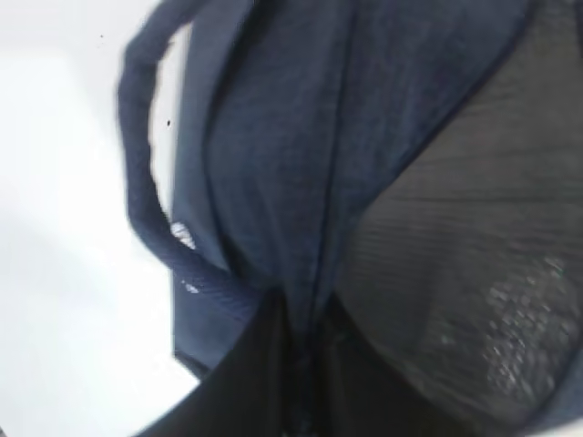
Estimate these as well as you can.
What is the distance between the camera and the point at [245, 390]? The point at [245, 390] lies at roughly 0.073m from the camera.
I'd like the distance from the camera to the point at [31, 55]. The estimated depth of the point at [31, 55] from the camera is 0.350m.
How much farther from the camera is the point at [60, 309] than the point at [359, 418]? From the camera, the point at [60, 309] is more distant than the point at [359, 418] by 0.306m.
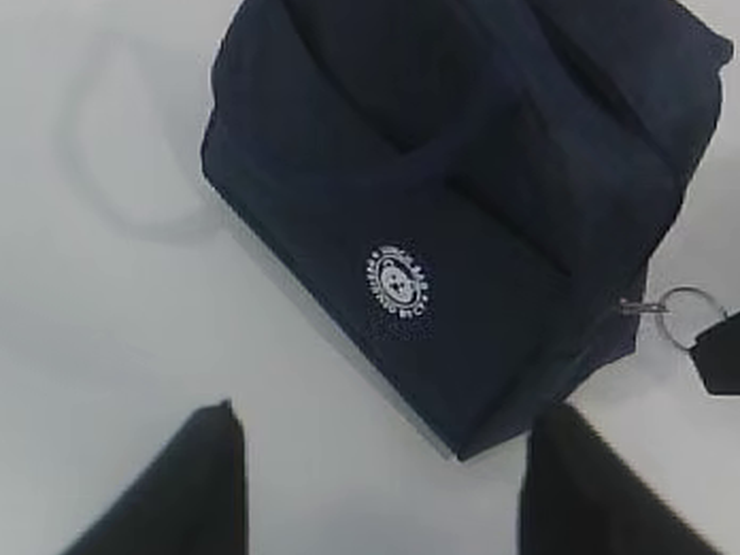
What is the distance between the camera and the point at [373, 511]? The point at [373, 511] lies at roughly 0.452m from the camera.
I'd like the distance from the camera to the point at [366, 505]. The estimated depth of the point at [366, 505] from the camera is 0.453m.
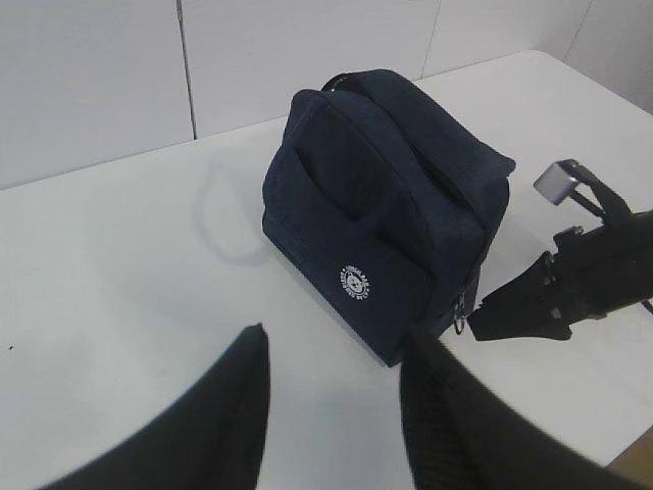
What is the distance between the camera and the point at [290, 344]? The point at [290, 344] lies at roughly 0.465m from the camera.
I'd like the distance from the camera to the point at [352, 62]. The estimated depth of the point at [352, 62] from the camera is 0.697m.
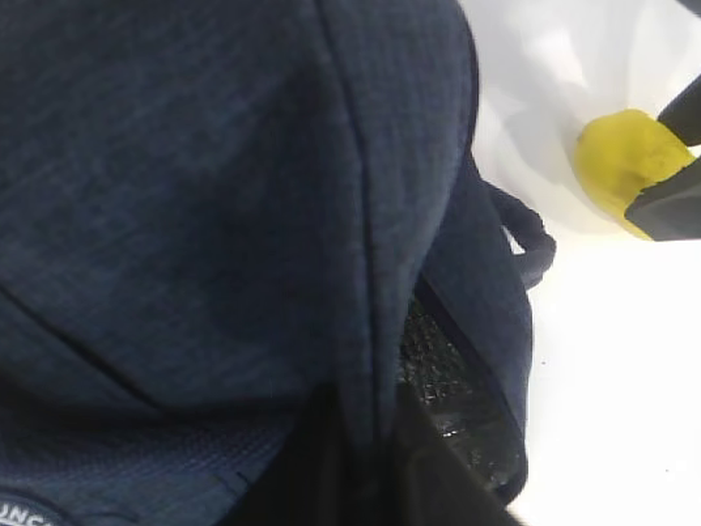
What is the distance between the camera and the point at [674, 423]? The point at [674, 423] lies at roughly 0.351m from the camera.
I'd like the distance from the camera to the point at [671, 491]. The estimated depth of the point at [671, 491] from the camera is 0.352m.
